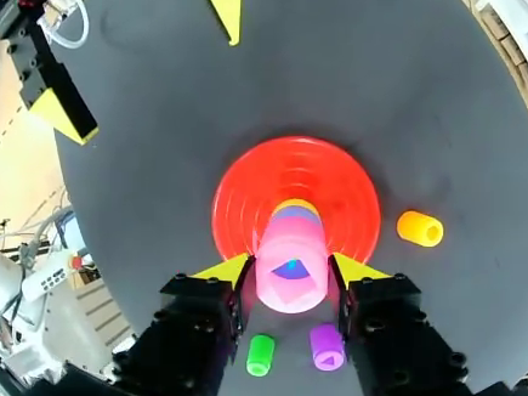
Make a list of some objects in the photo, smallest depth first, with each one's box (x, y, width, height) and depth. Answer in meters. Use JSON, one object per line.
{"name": "orange plastic cup", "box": [397, 210, 47, 38], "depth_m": 0.212}
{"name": "purple plastic cup", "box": [310, 324, 35, 48], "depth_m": 0.217}
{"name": "green plastic cup", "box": [246, 334, 30, 43], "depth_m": 0.230}
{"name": "red plate", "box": [211, 136, 169, 126], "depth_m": 0.243}
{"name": "cardboard box", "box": [481, 10, 28, 30], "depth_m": 0.936}

